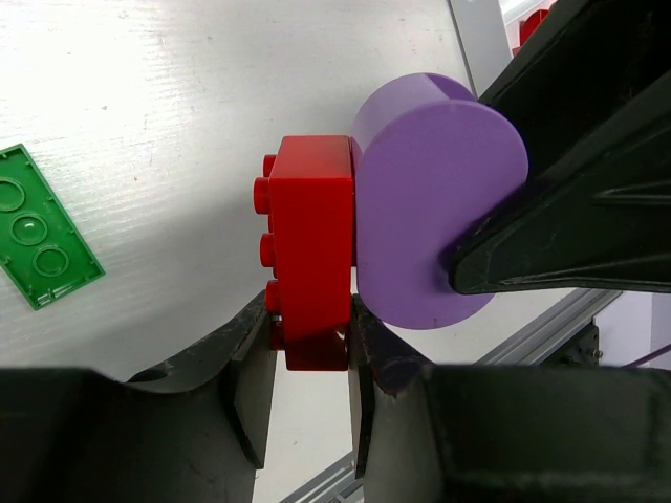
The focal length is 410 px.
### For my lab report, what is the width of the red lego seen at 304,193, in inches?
1.0 in

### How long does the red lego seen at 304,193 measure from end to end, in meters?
0.071 m

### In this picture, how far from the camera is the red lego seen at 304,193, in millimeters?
97 mm

